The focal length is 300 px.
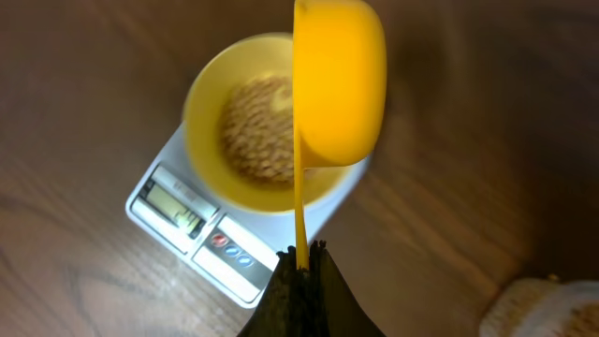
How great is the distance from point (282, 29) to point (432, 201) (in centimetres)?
21.4

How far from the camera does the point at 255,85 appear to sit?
238mm

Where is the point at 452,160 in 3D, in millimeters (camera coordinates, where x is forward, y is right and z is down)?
(281, 145, -6)

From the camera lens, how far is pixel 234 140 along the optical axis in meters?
0.237

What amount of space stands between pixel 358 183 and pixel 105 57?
0.272 meters

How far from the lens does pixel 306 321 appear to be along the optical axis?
6.3 centimetres

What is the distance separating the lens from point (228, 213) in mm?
265

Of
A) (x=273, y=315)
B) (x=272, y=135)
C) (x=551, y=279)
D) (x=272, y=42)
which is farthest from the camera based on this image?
(x=551, y=279)

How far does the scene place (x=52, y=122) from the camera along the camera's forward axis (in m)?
0.292

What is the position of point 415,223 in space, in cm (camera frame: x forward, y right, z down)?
(28.1, 11.0, 5.2)

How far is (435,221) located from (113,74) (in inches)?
13.23

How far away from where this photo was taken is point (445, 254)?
0.280m

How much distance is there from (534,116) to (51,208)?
468mm

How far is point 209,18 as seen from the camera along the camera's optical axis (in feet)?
0.946

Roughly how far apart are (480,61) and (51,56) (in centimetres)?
41.0

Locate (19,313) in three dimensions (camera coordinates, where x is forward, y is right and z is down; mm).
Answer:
(292, -268, 142)

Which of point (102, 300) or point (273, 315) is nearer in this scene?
point (273, 315)

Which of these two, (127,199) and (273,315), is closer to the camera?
(273,315)

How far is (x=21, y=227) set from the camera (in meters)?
0.292

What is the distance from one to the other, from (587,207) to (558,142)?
6.5 cm

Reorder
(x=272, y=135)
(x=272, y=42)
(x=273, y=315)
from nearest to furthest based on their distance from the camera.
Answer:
(x=273, y=315) < (x=272, y=42) < (x=272, y=135)

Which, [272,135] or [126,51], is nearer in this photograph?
[272,135]

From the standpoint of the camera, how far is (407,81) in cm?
28.2
